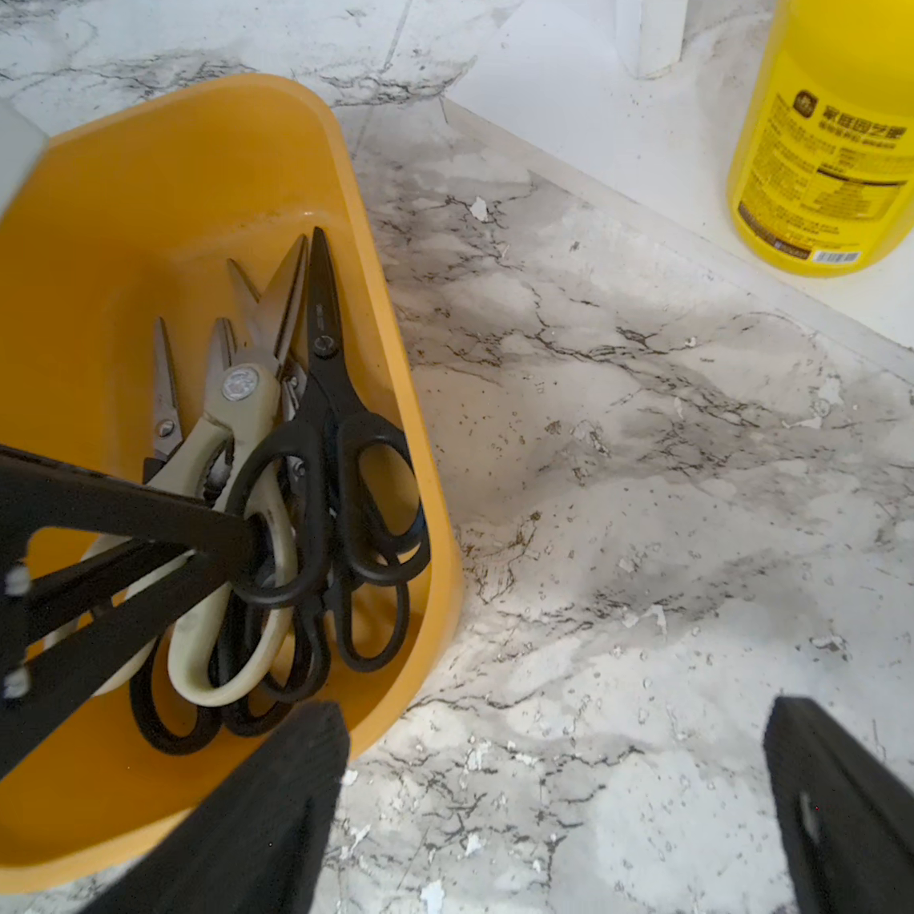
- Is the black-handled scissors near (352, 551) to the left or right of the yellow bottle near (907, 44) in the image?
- Left
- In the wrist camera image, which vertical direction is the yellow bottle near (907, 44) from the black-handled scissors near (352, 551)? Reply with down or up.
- Up
